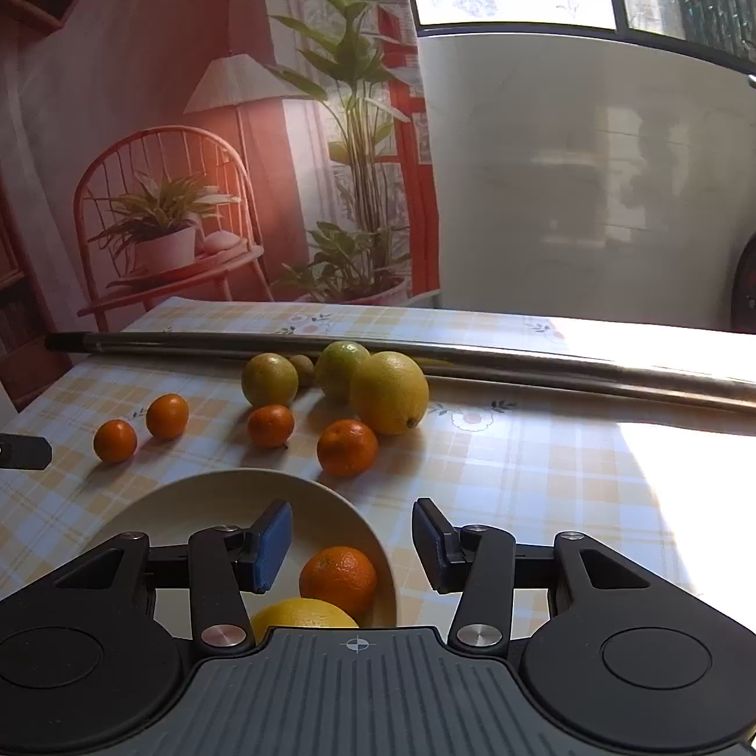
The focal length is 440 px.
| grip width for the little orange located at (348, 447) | 3.8 cm. |
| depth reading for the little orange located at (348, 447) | 26.8 cm. |
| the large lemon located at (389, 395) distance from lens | 28.3 cm. |
